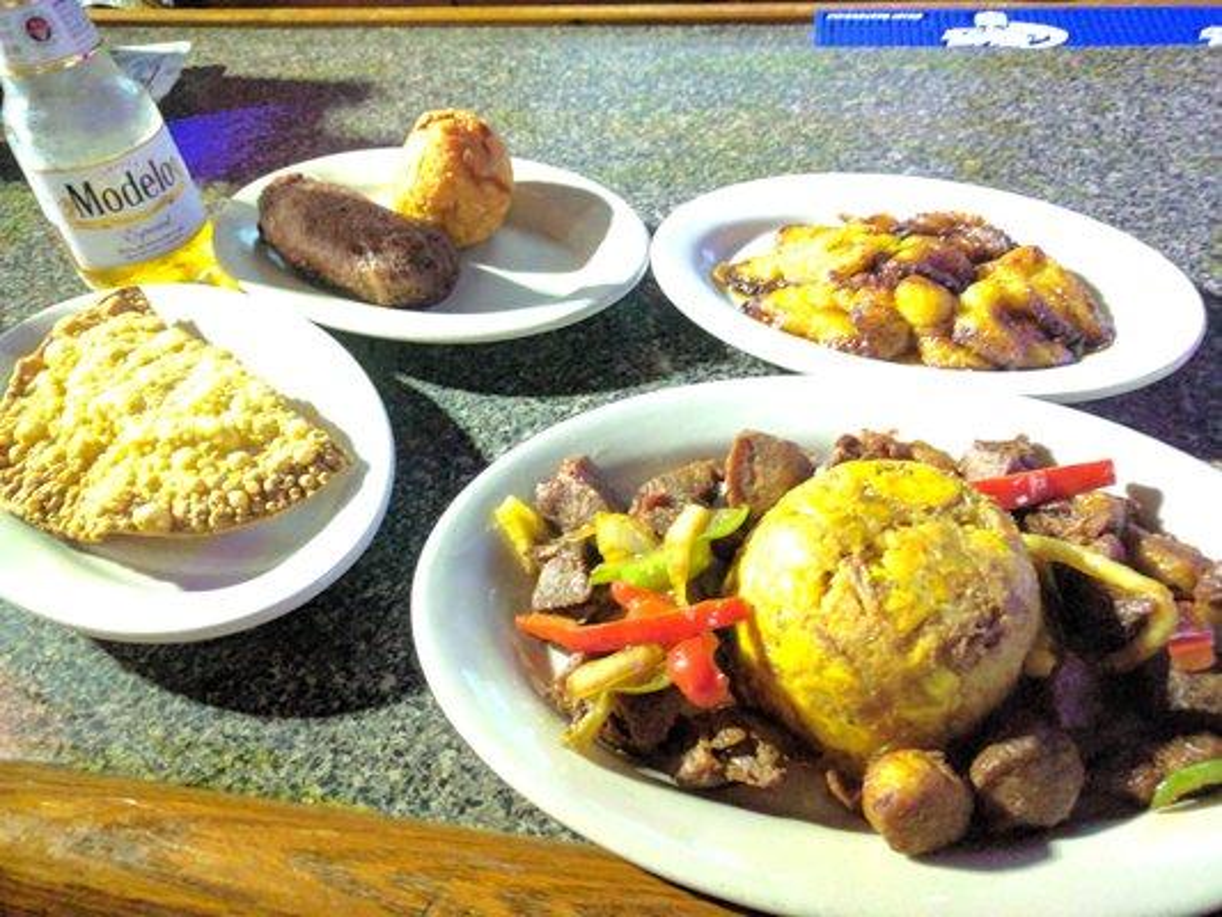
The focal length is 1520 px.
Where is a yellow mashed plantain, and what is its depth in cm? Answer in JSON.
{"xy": [883, 608], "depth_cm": 44.5}
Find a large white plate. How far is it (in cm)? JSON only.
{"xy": [1051, 228], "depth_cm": 64.9}
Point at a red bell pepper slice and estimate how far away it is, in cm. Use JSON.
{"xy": [633, 626], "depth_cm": 46.2}
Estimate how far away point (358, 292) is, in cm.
63.5
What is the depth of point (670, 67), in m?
0.874
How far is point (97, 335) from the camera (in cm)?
58.7
